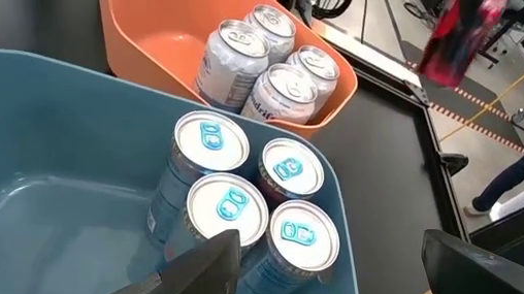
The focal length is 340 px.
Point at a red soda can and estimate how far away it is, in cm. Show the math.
Location: (470, 17)
Opposite edges: (436, 26), (481, 46)
Size in pixels = sqrt((481 - 436)^2 + (46 - 26)^2) = 49 px
Real size ≈ 6.2 cm
Depth = focal length * real size / size in pixels = 340 * 6.2 / 49 = 43.0 cm
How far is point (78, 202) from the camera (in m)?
0.291
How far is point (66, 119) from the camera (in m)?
0.254
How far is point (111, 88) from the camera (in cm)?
24.3
